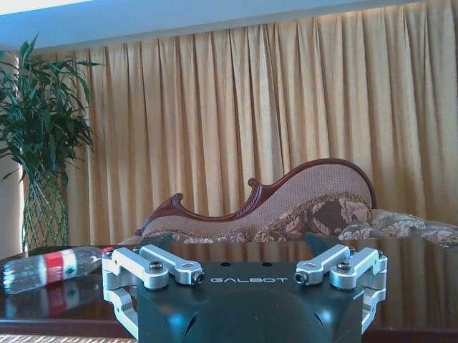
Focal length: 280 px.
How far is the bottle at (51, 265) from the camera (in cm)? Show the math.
True size ≈ 5.9 cm
Opposite edges: (48, 253), (55, 281)
Size in the image = √((55 − 48)² + (281 − 253)²) = 29 px
Distance from the camera = focal length × true size ÷ size in the image = 280 × 5.9 ÷ 29 = 57.0 cm
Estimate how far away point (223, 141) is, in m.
2.576
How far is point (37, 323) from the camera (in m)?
0.427
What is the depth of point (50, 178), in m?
2.114
